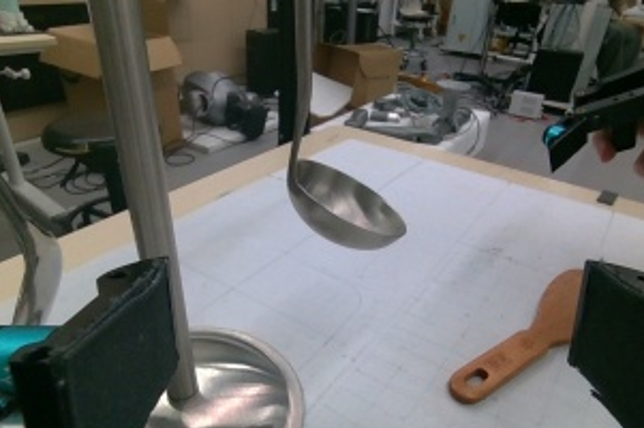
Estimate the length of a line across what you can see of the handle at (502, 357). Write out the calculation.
Actual size ≈ 2.4 cm
Opposite edges: (495, 347), (515, 375)
Size in the image = √((515 − 495)² + (375 − 347)²) = 34 px
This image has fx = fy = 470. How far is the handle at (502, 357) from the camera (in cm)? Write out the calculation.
Depth = focal length × actual size ÷ size in the image = 470 × 2.4 ÷ 34 = 33.2 cm
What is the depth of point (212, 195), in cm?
55.6
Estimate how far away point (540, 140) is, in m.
2.79
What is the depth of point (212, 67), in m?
3.05
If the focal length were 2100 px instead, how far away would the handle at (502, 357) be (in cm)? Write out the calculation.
Depth = focal length × actual size ÷ size in the image = 2100 × 2.4 ÷ 34 = 148.2 cm
